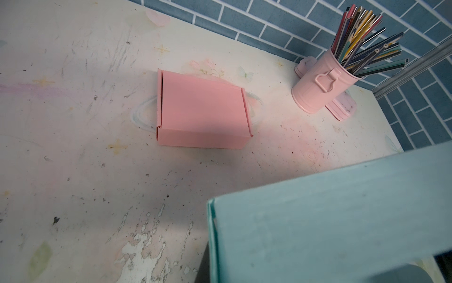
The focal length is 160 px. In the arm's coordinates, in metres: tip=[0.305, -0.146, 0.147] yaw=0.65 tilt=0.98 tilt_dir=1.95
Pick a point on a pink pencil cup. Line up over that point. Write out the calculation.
Pink pencil cup: pixel (327, 79)
Going straight down, the gripper lands at: (178, 242)
Offset right in the picture ≈ 0.272 m
Offset up in the picture ≈ 0.295 m
Picture right, in the arm's axes = (cos(yaw), sin(yaw)) = (cos(0.65), sin(0.65)) = (0.796, 0.605)
Picture up, in the arm's axes = (-sin(yaw), cos(yaw)) = (-0.605, 0.796)
Move = offset right × picture right + offset up × picture up = 0.272 × (0.796, 0.605) + 0.295 × (-0.605, 0.796) = (0.038, 0.399) m
New position = tip + move = (0.305, -0.146) + (0.038, 0.399) = (0.343, 0.253) m
Length of the move = √(0.038² + 0.399²) = 0.401 m
Lined up to begin with (within 0.02 m)? 0.401 ≥ 0.02, so no
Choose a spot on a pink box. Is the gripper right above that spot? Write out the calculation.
Pink box: pixel (203, 118)
Going straight down, the gripper lands at: (178, 242)
Offset right in the picture ≈ 0.012 m
Offset up in the picture ≈ 0.159 m
Picture right, in the arm's axes = (cos(yaw), sin(yaw)) = (cos(0.65), sin(0.65)) = (0.796, 0.605)
Picture up, in the arm's axes = (-sin(yaw), cos(yaw)) = (-0.605, 0.796)
Move = offset right × picture right + offset up × picture up = 0.012 × (0.796, 0.605) + 0.159 × (-0.605, 0.796) = (-0.087, 0.134) m
New position = tip + move = (0.305, -0.146) + (-0.087, 0.134) = (0.218, -0.012) m
Length of the move = √((-0.087)² + 0.134²) = 0.160 m
Lined up (within 0.02 m)? 0.160 ≥ 0.02, so no
